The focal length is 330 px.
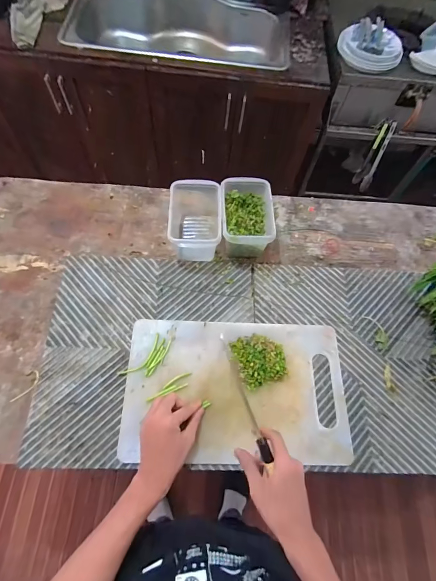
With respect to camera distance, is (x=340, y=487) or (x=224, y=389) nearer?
(x=224, y=389)

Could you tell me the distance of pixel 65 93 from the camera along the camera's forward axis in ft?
4.112

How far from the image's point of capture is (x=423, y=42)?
1.102 metres

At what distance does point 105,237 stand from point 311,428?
1.896 ft

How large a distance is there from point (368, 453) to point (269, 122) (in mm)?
1136

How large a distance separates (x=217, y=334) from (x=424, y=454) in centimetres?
42.2

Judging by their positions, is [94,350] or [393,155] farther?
[393,155]

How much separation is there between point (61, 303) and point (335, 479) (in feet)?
4.238

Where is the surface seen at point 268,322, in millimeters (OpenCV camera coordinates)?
(103, 66, 657)

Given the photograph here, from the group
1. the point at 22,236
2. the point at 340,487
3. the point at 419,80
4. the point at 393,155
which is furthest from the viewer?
the point at 393,155

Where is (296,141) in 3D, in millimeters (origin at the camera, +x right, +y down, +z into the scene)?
(311, -591, 1290)

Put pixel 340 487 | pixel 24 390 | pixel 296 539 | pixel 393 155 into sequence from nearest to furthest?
pixel 296 539 < pixel 24 390 < pixel 340 487 < pixel 393 155

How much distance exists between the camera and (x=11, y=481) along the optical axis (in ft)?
4.278

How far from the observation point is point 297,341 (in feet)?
2.104

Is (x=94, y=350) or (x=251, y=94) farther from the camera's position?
(x=251, y=94)

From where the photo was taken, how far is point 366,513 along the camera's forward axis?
4.392ft

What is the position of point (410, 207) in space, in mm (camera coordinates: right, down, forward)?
(484, -208, 819)

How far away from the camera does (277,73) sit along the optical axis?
1143 mm

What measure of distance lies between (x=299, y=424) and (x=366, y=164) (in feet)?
3.901

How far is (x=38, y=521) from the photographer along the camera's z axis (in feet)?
4.115

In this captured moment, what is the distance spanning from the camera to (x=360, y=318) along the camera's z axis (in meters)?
0.669

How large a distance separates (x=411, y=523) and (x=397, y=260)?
1.277m

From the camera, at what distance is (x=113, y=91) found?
4.161 ft
